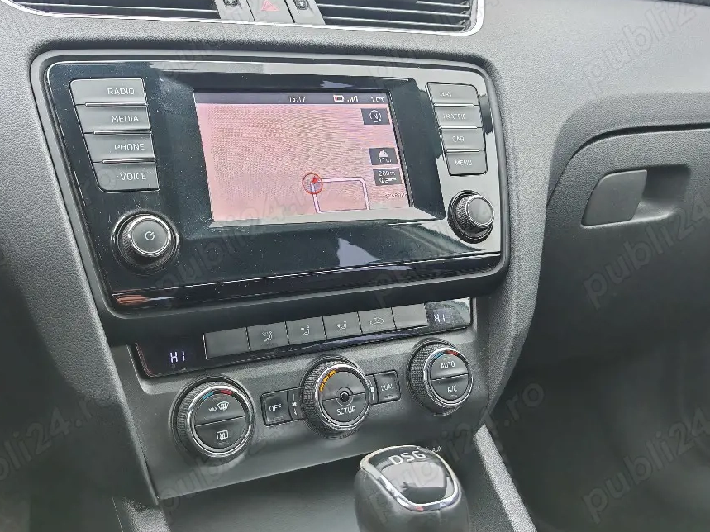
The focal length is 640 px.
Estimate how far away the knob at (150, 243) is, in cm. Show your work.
Edges: (116, 240), (177, 240)
Actual size ≈ 3.1 cm
Size in pixels = 177 - 116 = 61 px
Depth = focal length × actual size / size in pixels = 640 × 3.1 / 61 = 32.5 cm
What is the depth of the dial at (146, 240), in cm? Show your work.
Edges: (114, 240), (178, 240)
Actual size ≈ 3.2 cm
Size in pixels = 178 - 114 = 64 px
Depth = focal length × actual size / size in pixels = 640 × 3.2 / 64 = 32.0 cm
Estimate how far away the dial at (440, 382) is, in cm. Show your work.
Edges: (441, 342), (441, 414)
Actual size ≈ 4.4 cm
Size in pixels = 414 - 342 = 72 px
Depth = focal length × actual size / size in pixels = 640 × 4.4 / 72 = 39.1 cm
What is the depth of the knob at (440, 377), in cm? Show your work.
Edges: (441, 342), (441, 414)
Actual size ≈ 4.4 cm
Size in pixels = 414 - 342 = 72 px
Depth = focal length × actual size / size in pixels = 640 × 4.4 / 72 = 39.1 cm
